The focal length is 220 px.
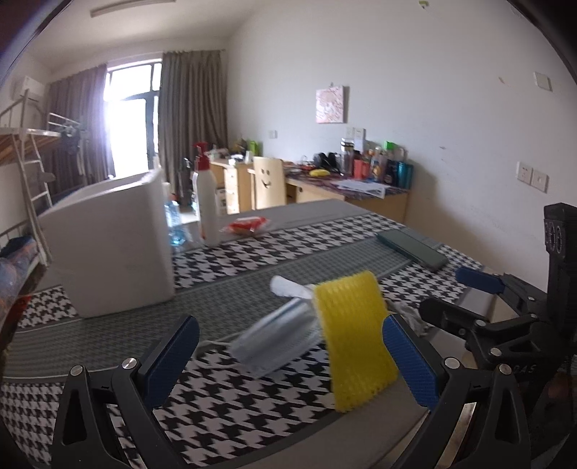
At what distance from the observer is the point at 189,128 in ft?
9.780

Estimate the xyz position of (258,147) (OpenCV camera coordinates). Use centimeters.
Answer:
(-39.5, -127.6, 250.3)

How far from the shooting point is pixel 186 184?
2.948m

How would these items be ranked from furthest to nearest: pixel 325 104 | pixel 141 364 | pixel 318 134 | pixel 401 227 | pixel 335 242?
pixel 318 134, pixel 325 104, pixel 401 227, pixel 335 242, pixel 141 364

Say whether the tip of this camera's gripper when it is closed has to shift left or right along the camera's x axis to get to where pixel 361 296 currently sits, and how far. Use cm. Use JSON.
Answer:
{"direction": "right", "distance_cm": 5.8}

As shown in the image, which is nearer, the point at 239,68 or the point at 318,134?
the point at 318,134

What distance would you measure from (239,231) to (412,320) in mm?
370

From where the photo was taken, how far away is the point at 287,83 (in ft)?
5.680

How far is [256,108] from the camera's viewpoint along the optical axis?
232.5 centimetres

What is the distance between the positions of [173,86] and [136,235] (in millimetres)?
3877

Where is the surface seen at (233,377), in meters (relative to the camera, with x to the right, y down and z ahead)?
(-0.054, 0.119, 0.181)

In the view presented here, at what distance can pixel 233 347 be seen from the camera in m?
0.185

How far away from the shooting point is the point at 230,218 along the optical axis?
0.555 metres

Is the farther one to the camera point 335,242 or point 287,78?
point 287,78

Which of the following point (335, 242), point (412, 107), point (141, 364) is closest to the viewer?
point (141, 364)

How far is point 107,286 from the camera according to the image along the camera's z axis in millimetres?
212

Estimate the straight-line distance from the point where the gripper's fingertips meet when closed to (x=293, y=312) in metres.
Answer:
0.053

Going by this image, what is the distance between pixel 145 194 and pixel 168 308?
15.0cm

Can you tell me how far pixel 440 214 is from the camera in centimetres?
100.4

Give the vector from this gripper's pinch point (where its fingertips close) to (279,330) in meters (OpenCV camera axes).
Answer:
(-0.009, 0.032, 0.048)

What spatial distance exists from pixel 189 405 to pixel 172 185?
3727 millimetres

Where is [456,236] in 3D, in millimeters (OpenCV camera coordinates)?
(890, -78, 946)

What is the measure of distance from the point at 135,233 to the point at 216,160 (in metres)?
2.584

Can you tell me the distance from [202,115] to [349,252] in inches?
148.90

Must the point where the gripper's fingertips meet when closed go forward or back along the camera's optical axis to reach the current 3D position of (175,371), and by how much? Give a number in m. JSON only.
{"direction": "back", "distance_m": 0.056}

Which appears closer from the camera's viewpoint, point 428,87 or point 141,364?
point 141,364

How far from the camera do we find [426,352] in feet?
0.229
